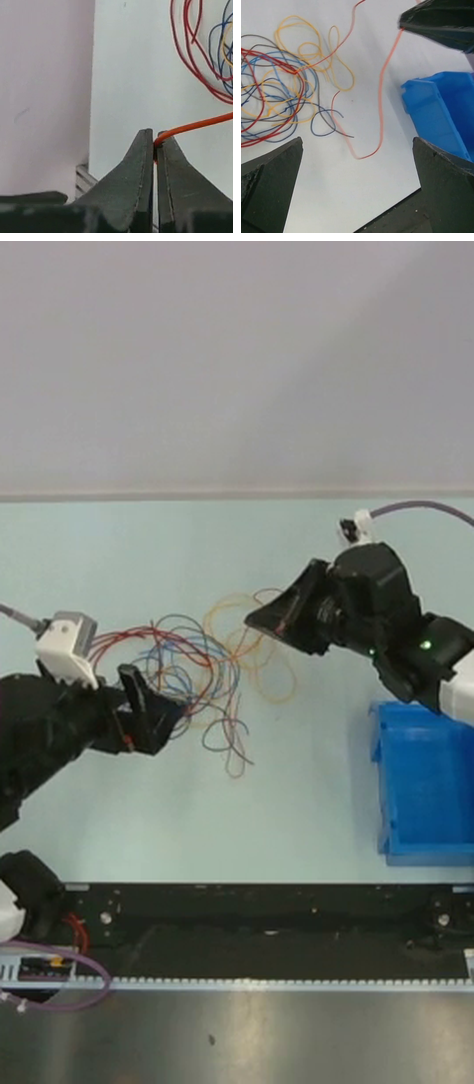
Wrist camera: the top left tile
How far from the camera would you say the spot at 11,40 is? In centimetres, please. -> It's 69.1 centimetres away.
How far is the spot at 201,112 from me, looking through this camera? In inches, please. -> The camera is 18.9 inches from the spot at 201,112.
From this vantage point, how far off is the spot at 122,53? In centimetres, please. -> The camera is 63.4 centimetres from the spot at 122,53.
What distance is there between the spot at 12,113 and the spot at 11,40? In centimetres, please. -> Somewhere around 13.2 centimetres.
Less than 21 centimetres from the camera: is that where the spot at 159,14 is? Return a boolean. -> false
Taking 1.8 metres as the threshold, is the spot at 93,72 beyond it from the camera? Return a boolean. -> false
